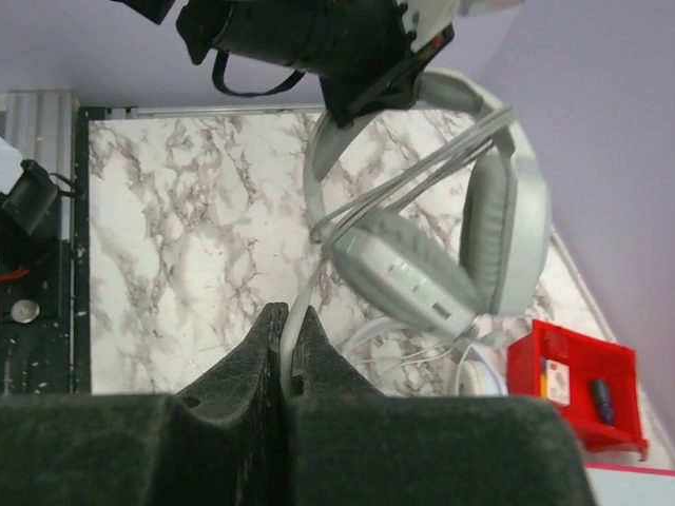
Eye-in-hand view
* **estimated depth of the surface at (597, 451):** 59.5 centimeters
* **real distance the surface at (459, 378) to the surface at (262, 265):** 29.4 centimeters
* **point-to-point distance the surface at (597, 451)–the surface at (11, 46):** 96.1 centimeters
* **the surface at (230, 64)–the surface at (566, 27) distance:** 53.3 centimeters
